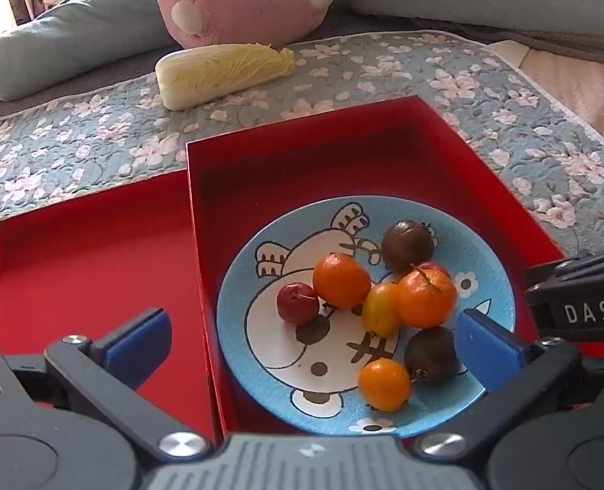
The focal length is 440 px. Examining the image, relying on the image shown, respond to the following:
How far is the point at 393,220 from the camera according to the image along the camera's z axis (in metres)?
0.36

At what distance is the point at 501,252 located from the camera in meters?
0.34

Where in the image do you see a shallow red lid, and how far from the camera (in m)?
(76, 276), 0.382 m

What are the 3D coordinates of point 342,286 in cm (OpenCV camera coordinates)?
(2.8, 2.9, 30.5)

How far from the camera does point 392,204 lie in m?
0.36

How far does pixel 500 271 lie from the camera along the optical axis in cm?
29.4

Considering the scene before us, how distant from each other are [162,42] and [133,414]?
884 millimetres

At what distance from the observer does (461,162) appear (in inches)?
14.52

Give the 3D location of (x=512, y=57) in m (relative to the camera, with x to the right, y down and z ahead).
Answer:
(0.340, -0.300, 0.612)

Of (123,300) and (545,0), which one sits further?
(545,0)

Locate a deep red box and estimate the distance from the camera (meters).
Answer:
[302,151], 0.426 meters

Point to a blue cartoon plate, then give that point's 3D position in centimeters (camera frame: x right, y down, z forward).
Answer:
(488,294), at (13.3, 3.7, 29.8)

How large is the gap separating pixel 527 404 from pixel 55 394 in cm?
9.5

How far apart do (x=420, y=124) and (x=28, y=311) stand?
0.42 metres

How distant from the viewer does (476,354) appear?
12.0 centimetres

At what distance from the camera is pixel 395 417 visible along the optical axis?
0.835 ft

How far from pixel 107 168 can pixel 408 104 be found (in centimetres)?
36.8

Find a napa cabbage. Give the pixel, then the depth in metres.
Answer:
(222,74), 0.576 metres

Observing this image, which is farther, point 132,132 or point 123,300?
point 132,132

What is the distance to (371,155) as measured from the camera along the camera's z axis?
443 mm

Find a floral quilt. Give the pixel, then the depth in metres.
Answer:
(491,87), 0.532 metres

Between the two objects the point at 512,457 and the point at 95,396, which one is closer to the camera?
the point at 512,457
